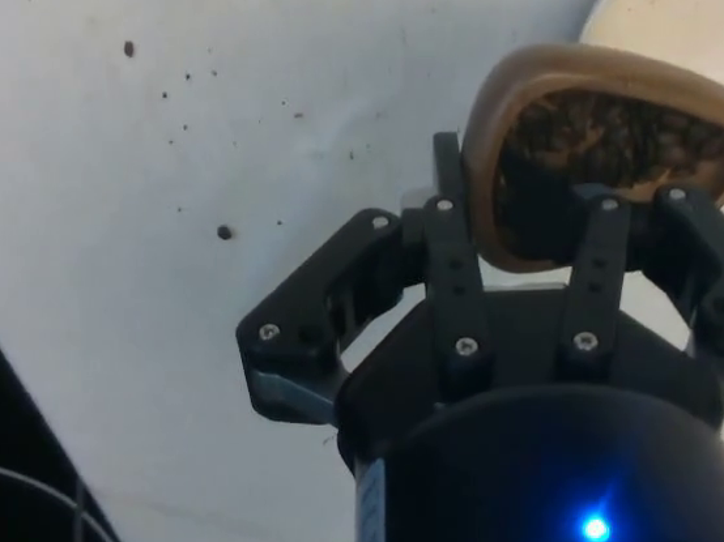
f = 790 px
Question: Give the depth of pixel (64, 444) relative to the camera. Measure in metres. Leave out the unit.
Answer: 0.646

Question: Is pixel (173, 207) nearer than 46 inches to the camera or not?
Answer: yes

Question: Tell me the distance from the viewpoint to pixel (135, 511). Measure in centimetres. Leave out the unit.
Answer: 69.4

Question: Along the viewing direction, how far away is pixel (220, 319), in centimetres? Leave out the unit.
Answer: 53.4

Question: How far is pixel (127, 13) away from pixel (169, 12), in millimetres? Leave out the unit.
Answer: 22

